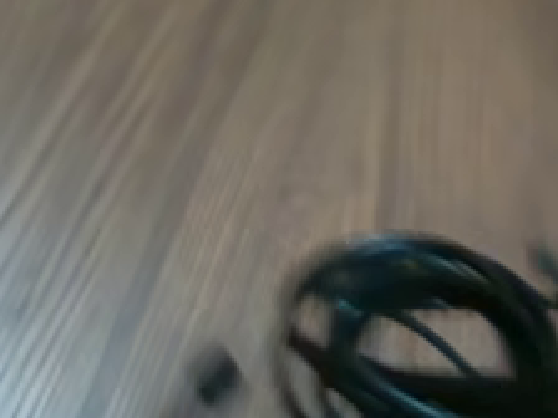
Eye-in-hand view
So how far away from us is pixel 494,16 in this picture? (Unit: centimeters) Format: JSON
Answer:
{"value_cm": 53.7}
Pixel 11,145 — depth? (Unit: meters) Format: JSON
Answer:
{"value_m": 0.377}
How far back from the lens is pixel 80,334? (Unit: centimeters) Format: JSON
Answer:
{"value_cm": 35.9}
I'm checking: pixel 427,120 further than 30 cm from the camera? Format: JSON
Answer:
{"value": true}
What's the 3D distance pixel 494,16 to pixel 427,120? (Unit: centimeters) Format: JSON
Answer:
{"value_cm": 10.8}
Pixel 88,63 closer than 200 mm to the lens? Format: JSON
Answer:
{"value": false}
